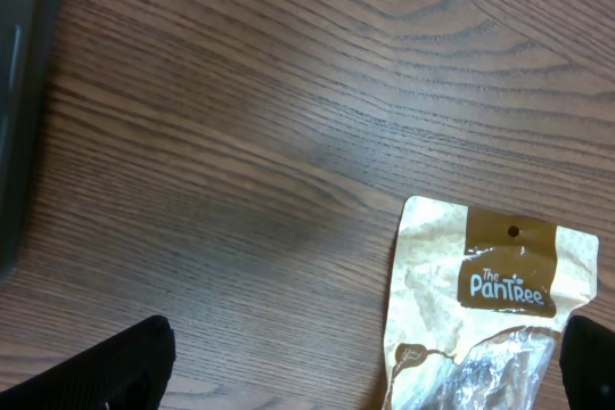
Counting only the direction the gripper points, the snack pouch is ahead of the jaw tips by 14.1 cm.
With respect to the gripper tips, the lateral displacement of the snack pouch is 9.4 cm to the right.
